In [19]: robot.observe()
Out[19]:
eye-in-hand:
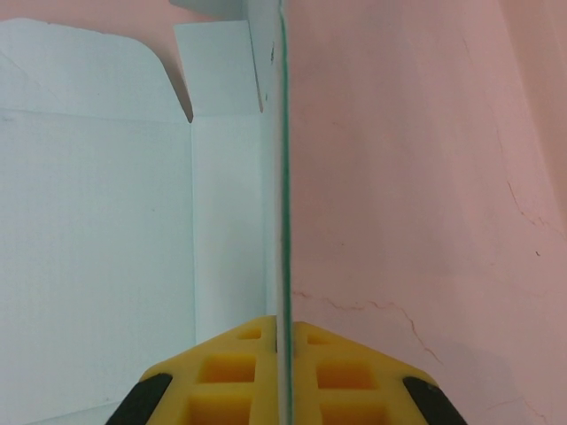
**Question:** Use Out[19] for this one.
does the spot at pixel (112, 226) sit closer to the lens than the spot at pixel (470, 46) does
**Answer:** Yes

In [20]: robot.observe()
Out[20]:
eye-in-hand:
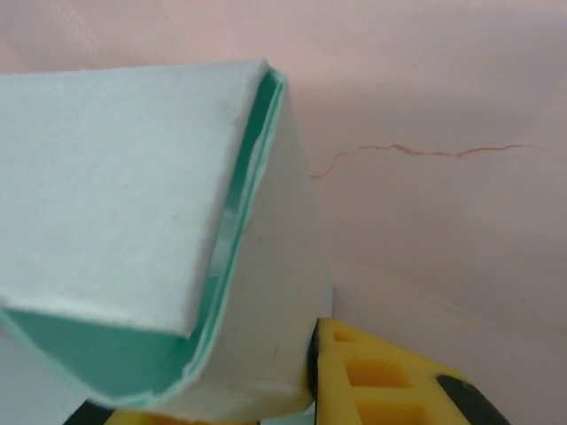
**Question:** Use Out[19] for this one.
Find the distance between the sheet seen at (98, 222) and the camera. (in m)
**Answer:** Approximately 0.169 meters

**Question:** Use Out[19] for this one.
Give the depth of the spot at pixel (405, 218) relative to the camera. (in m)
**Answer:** Approximately 0.262 meters

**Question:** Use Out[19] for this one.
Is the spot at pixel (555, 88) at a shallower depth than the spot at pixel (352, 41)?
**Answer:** No

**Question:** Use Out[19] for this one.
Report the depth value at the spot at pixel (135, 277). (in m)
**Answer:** Approximately 0.175 meters

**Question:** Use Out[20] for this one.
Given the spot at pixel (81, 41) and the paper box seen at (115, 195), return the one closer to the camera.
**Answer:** The paper box seen at (115, 195)

